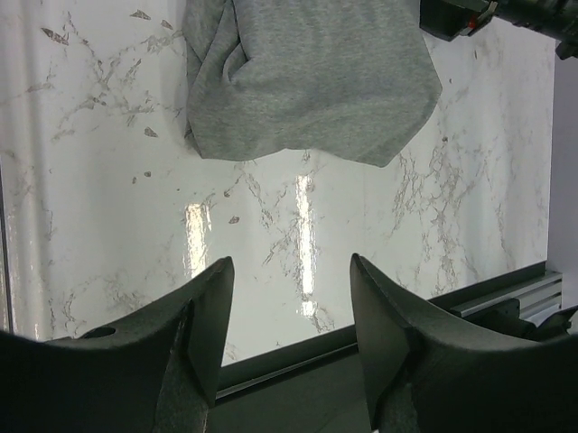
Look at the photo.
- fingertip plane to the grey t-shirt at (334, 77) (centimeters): 22.9
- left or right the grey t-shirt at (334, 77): right
